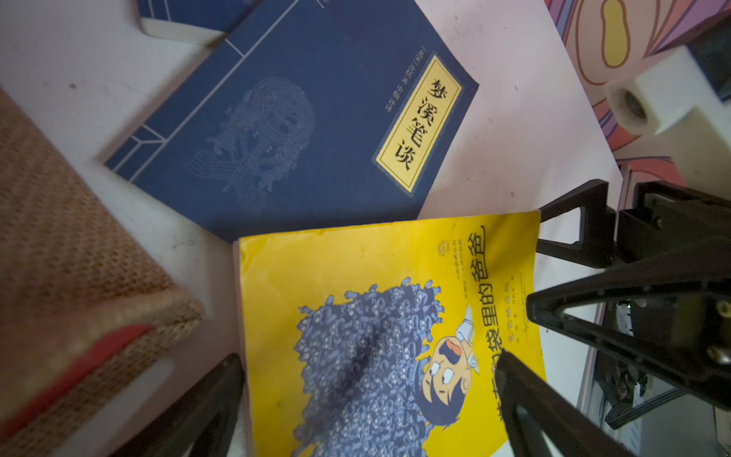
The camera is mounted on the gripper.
Point (204, 128) has a depth from the camera of 10.7 centimeters.
The real-world distance between point (274, 392) and point (204, 128) is approximately 10.2 centimeters.
Point (403, 416) appears at a camera distance of 12.3 centimeters.
